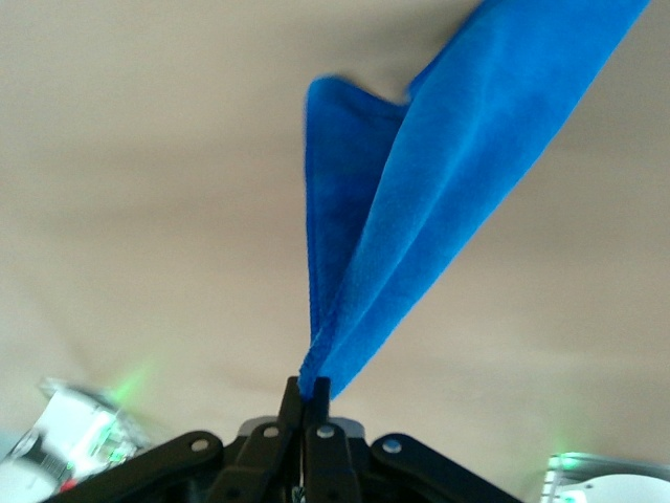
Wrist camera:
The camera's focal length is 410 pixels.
nearer item, the cloth at (419, 209) vs the surface at (605, 158) = The cloth at (419, 209).
true distance the surface at (21, 389) to the surface at (605, 158) = 121.8 cm.
farther object (the surface at (575, 202) | the surface at (335, 322)) = The surface at (575, 202).
the surface at (71, 329) z distance from camera = 73.0 cm.
distance from camera to the surface at (93, 173) = 49.7 cm.
